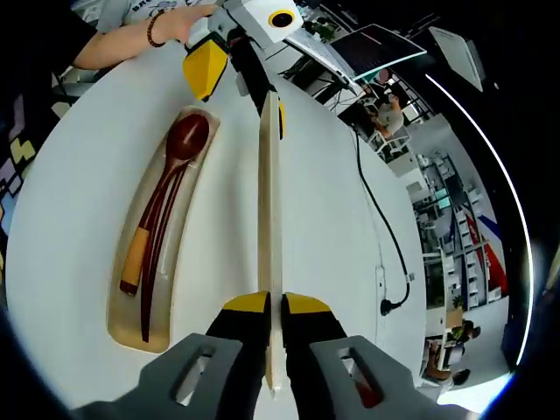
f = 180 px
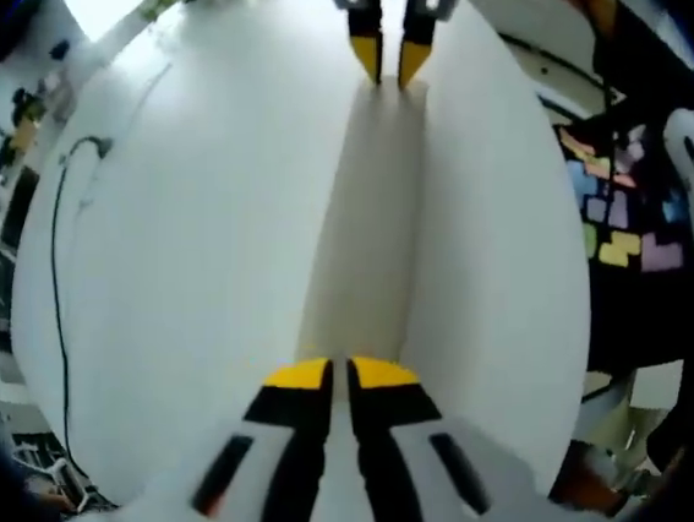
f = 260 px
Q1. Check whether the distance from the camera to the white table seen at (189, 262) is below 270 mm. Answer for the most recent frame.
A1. Yes

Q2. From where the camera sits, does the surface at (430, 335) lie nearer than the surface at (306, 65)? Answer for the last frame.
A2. Yes

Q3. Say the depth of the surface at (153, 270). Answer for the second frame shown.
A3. 175 mm

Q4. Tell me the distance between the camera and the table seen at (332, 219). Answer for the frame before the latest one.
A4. 289 mm

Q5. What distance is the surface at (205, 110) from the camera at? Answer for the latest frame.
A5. 217 mm

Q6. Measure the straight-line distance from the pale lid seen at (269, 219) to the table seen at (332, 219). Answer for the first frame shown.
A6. 189 mm

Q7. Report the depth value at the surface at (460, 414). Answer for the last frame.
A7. 133 mm

